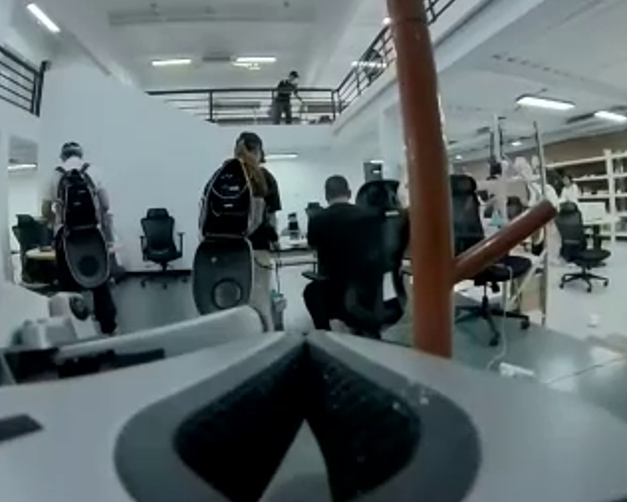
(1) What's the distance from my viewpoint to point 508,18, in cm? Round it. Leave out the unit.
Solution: 169
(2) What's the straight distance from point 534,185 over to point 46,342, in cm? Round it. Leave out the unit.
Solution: 320
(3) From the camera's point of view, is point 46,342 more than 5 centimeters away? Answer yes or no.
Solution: yes
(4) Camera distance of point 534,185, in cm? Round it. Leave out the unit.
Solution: 238
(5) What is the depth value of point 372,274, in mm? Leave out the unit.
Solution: 1734
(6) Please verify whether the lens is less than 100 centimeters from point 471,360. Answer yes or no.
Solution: no
